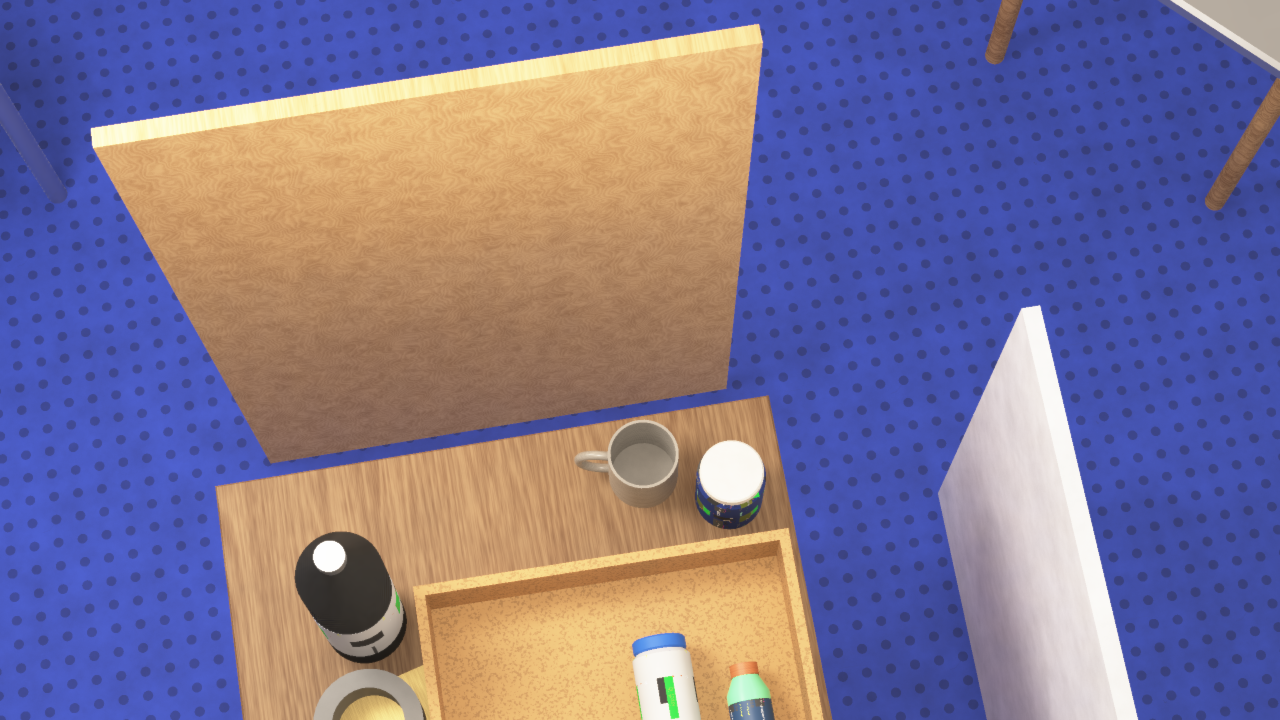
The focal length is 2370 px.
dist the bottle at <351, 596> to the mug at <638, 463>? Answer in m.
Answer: 0.43 meters
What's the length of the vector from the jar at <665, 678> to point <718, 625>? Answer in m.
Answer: 0.11 meters
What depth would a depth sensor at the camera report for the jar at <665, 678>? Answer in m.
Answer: 2.47 meters
